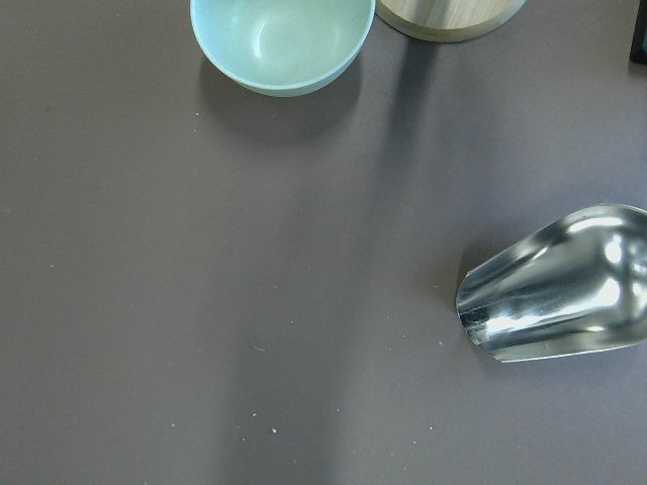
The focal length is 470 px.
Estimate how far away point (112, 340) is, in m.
0.38
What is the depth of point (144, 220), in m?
0.39
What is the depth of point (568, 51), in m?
0.38
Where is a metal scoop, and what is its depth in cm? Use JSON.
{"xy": [564, 292], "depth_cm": 33.1}
